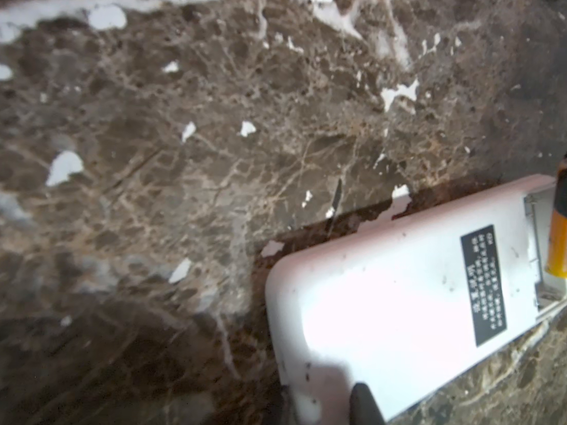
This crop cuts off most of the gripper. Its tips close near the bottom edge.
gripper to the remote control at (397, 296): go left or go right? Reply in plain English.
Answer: Going by the photo, right.
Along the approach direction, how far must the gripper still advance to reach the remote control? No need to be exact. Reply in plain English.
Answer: About 2 cm.
